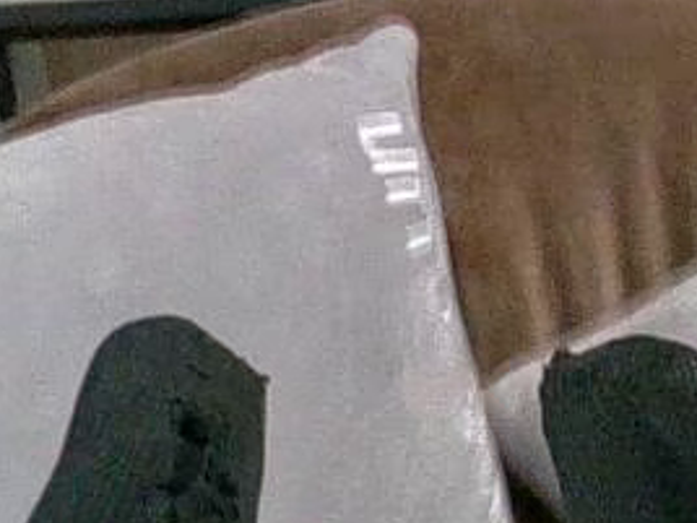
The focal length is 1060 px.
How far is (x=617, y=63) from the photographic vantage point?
1.810 feet

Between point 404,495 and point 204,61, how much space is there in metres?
0.288

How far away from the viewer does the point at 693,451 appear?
7.5cm

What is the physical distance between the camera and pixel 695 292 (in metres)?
0.458

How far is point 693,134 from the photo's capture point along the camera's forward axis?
0.535 m

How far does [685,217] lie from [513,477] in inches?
6.10

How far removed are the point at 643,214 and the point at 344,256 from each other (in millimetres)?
229

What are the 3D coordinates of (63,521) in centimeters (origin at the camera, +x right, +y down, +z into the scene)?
(-1.9, 1.7, 6.8)

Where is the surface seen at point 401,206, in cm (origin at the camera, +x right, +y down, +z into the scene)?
(1.8, -1.9, 37.2)

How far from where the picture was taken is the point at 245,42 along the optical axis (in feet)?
1.832

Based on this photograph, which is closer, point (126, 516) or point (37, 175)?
point (126, 516)

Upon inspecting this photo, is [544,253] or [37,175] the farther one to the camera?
[544,253]

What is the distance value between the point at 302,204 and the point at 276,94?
0.049 metres

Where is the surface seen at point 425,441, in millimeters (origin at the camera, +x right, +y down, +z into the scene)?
(25, 61, 356)

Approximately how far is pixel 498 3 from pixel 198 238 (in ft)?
0.972

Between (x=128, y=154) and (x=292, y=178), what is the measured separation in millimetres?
56

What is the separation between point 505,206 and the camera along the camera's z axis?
1.737 feet

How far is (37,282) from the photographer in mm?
321

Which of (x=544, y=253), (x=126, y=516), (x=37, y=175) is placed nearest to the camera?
(x=126, y=516)

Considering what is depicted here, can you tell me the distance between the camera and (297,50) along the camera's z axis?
55.2cm

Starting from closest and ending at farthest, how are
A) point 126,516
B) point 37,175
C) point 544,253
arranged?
point 126,516, point 37,175, point 544,253

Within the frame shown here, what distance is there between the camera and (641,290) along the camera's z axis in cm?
52.2
